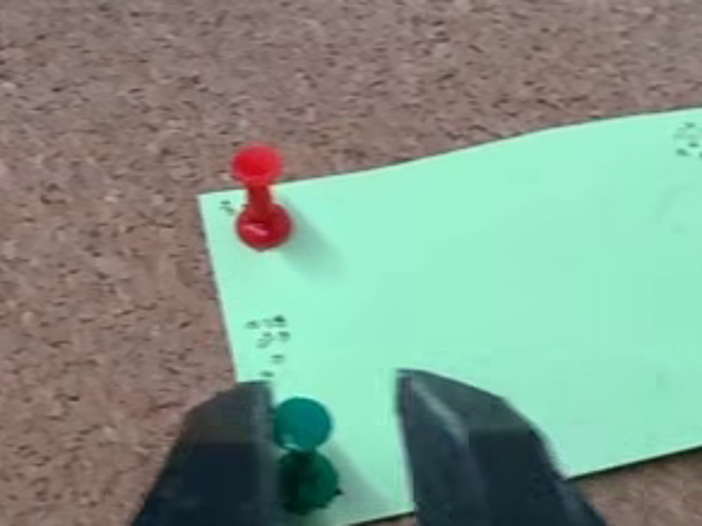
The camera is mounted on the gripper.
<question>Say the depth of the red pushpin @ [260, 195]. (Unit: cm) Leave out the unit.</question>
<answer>12.1</answer>
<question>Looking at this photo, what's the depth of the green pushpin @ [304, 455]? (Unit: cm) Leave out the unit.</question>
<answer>10.1</answer>
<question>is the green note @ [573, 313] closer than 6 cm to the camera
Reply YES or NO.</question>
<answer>NO</answer>
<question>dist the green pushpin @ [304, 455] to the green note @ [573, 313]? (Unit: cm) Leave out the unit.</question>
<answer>4.2</answer>
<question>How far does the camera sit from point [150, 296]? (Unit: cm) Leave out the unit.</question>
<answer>12.0</answer>
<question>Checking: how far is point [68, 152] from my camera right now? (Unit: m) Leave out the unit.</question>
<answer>0.133</answer>
